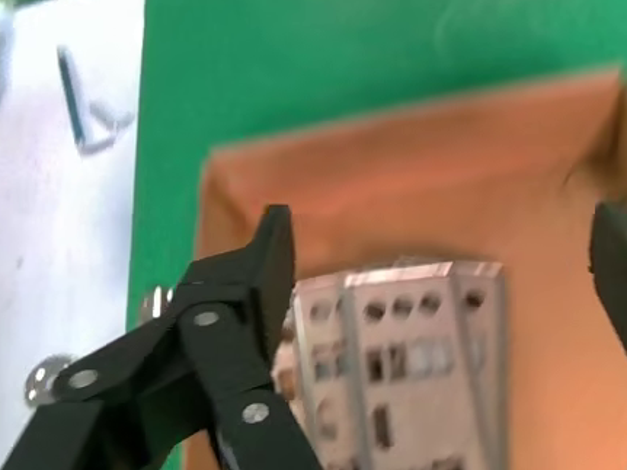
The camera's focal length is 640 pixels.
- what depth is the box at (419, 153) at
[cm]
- Approximately 27.2cm
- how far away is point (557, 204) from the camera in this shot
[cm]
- Approximately 26.9cm
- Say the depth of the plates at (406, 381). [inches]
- Approximately 9.5in
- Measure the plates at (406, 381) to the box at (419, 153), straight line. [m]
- Approximately 0.097m
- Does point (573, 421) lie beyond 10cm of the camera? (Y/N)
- Y
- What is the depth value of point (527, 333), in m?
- Approximately 0.249m
